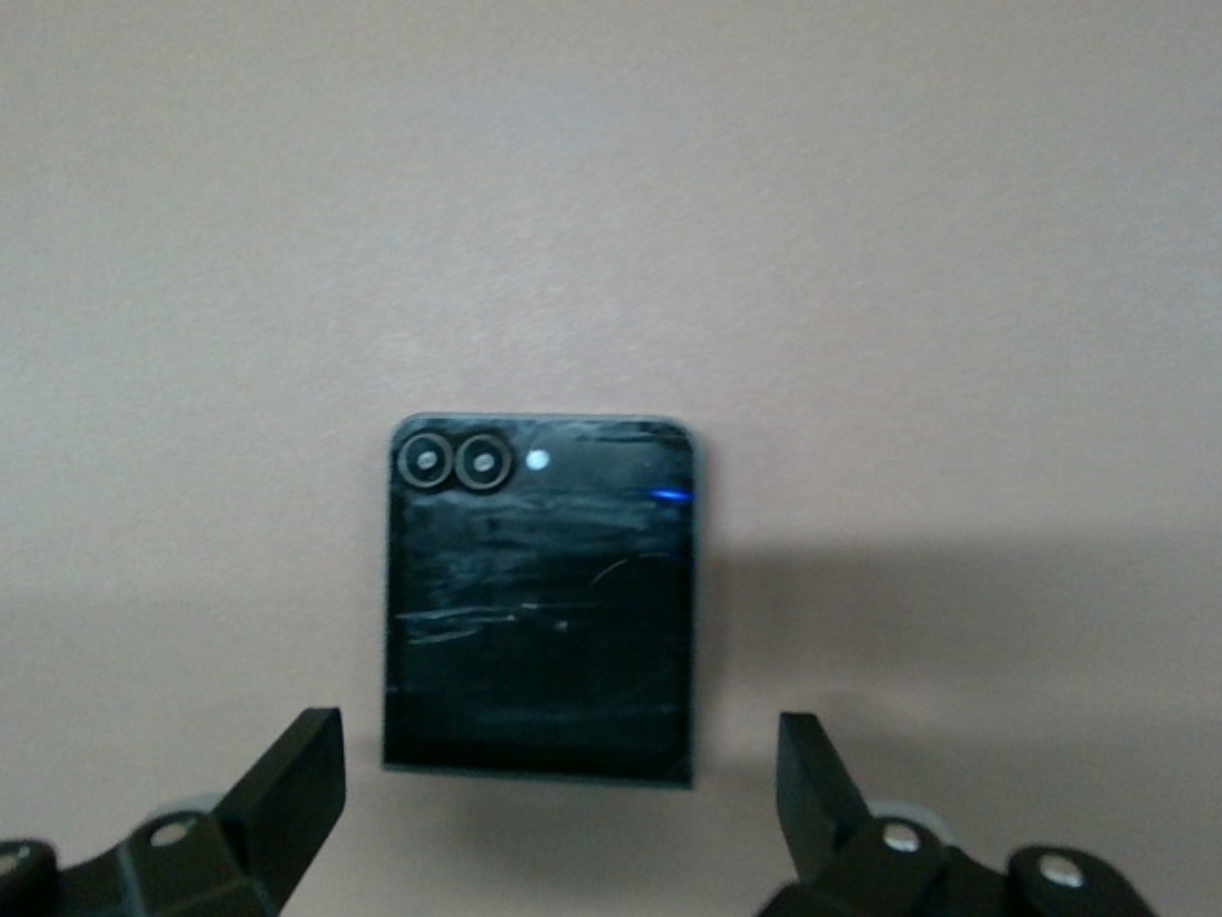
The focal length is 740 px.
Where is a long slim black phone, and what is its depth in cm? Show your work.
Location: (541, 568)
Edge pixels: (537, 774), (542, 417)
Size in pixels = √((542 - 537)² + (774 - 417)²) = 357 px
Actual size ≈ 7.9 cm
Distance from the camera = focal length × actual size / size in pixels = 740 × 7.9 / 357 = 16.4 cm
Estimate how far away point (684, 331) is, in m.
0.176
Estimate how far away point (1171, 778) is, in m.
0.165
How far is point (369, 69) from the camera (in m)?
0.183
